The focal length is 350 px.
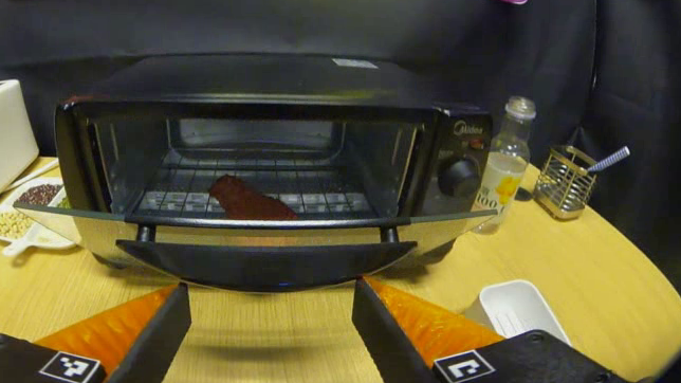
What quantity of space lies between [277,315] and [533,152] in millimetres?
823

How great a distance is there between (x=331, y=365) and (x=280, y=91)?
0.789 feet

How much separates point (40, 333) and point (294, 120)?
30.3 cm

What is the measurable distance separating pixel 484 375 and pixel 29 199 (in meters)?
0.496

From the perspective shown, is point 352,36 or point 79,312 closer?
point 79,312

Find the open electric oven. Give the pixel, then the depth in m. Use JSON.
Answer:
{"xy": [279, 174], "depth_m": 0.386}

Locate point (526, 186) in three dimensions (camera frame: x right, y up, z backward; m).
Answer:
(0.334, -0.001, -0.541)

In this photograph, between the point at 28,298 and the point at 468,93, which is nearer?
the point at 28,298

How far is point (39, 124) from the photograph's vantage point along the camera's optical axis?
0.422 m

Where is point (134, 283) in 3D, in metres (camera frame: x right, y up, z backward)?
(-0.189, -0.107, -0.269)

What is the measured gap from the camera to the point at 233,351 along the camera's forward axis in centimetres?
23.6

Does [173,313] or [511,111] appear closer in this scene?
[173,313]

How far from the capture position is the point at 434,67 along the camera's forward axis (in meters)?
0.616

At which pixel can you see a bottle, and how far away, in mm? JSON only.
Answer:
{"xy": [508, 167], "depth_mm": 361}

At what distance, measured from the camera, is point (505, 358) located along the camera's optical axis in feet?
0.263

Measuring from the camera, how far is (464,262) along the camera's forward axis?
364mm

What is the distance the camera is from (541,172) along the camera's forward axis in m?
0.499

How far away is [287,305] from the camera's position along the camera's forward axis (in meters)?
0.290

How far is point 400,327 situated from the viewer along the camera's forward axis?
115mm
